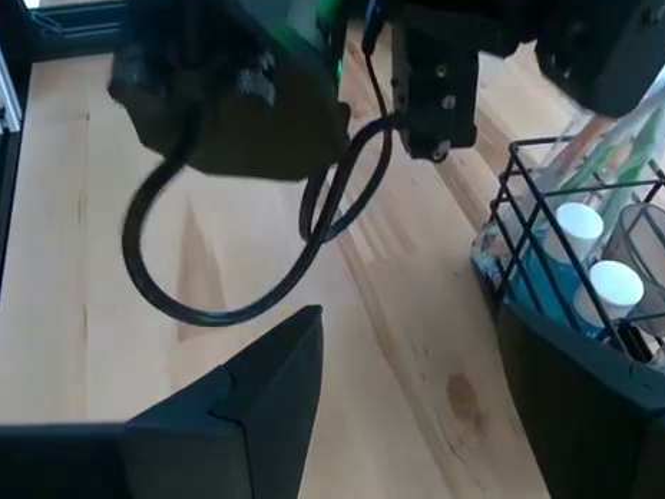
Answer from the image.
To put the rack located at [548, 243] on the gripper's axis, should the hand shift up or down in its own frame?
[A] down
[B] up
[A]

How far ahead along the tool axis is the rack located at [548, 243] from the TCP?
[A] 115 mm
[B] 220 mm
[A]

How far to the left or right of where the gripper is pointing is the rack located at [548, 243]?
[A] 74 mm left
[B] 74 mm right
[B]

